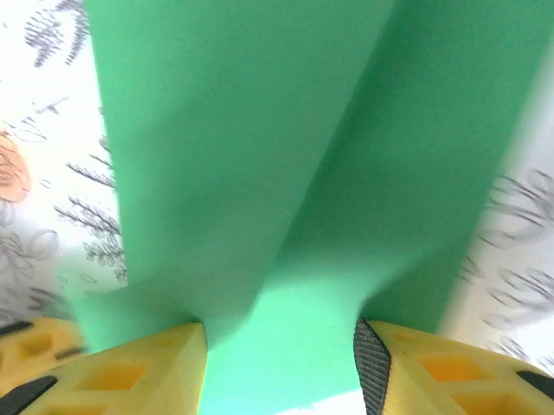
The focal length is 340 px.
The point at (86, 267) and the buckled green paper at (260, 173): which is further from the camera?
The point at (86, 267).
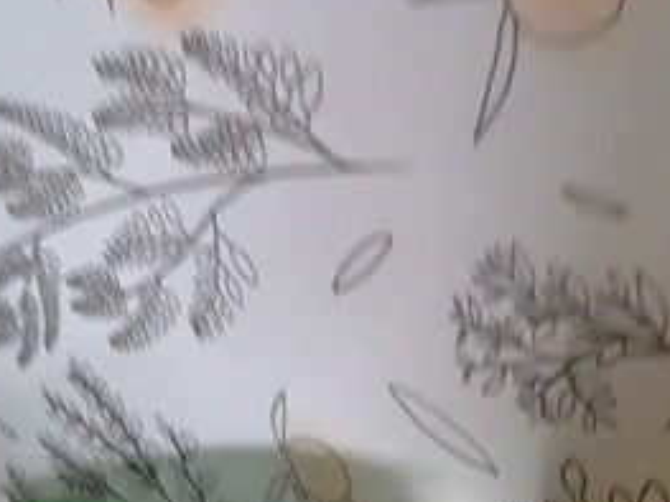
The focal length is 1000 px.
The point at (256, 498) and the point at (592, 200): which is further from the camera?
The point at (256, 498).
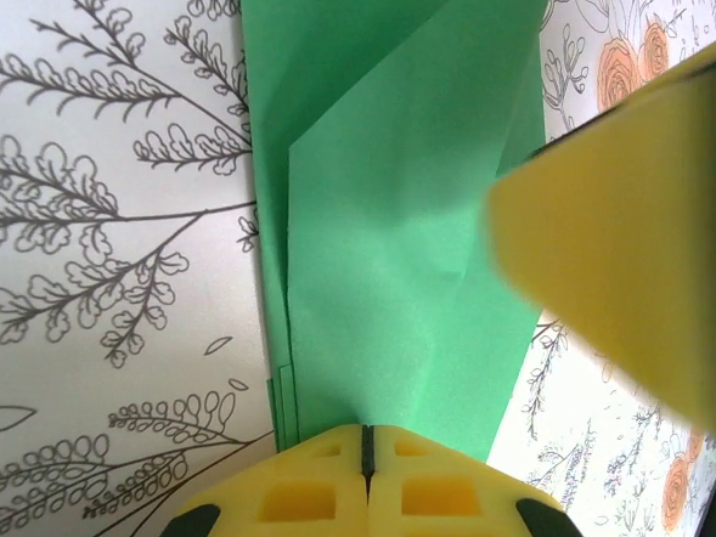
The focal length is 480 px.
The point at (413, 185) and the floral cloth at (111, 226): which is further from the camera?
The point at (413, 185).
